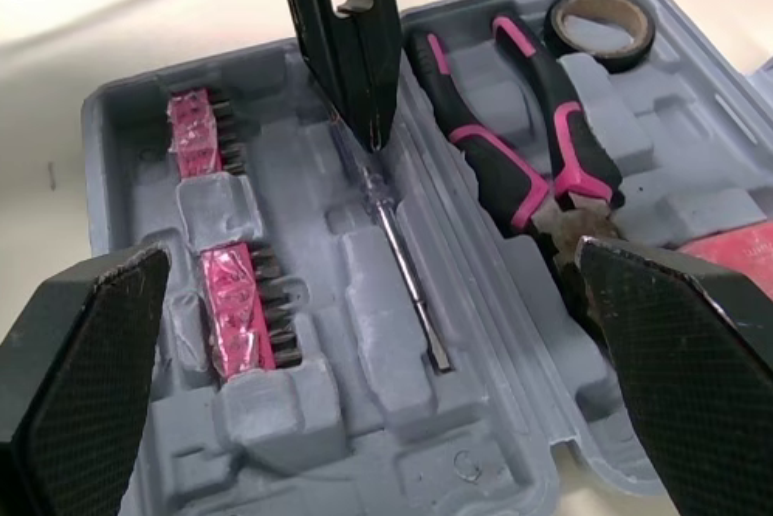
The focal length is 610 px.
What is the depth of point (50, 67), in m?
0.29
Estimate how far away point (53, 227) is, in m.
0.24
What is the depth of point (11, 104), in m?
0.28
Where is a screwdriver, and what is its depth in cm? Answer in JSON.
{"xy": [363, 171], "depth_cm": 22.8}
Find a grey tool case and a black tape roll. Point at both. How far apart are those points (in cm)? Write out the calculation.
Grey tool case: at (357, 465), depth ≈ 17.3 cm
Black tape roll: at (597, 5), depth ≈ 26.5 cm
Offset across the image ≈ 19.7 cm
Depth offset = 26.5 − 17.3 = 9.2 cm
Total distance = √(offset across the image² + depth offset²) = √(19.7² + 9.2²) = 21.7 cm
